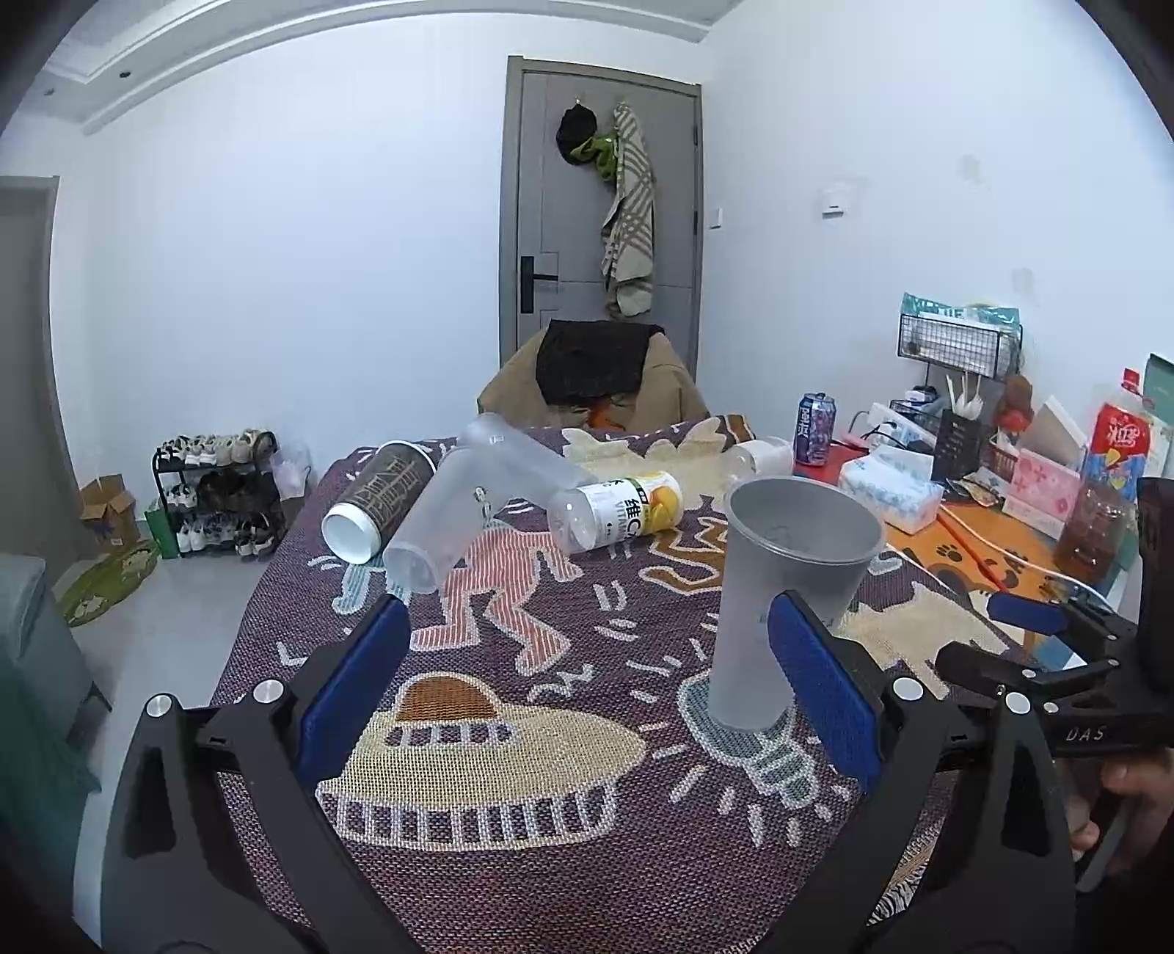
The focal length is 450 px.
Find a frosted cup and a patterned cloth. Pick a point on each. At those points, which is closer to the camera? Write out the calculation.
Frosted cup: pixel (470, 488), depth: about 43.2 cm
Patterned cloth: pixel (540, 787), depth: about 20.7 cm
Compare the depths: 20.7 < 43.2
Closer to the camera: patterned cloth
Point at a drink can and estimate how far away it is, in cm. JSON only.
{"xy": [817, 409], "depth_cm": 64.8}
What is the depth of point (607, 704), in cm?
26.9
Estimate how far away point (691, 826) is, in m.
0.181
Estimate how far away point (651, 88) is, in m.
1.477
